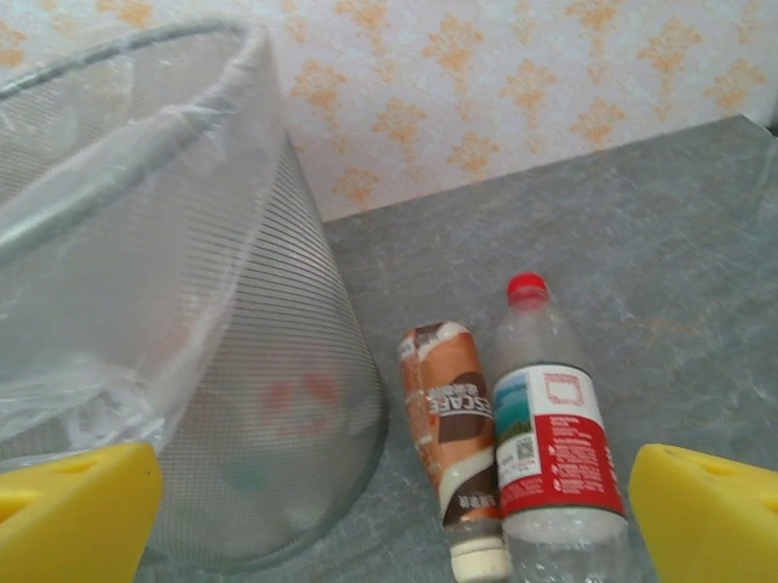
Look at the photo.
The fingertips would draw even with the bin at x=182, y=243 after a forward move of 8.2 cm.
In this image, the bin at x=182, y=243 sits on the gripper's left.
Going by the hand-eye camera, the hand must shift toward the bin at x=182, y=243 up.
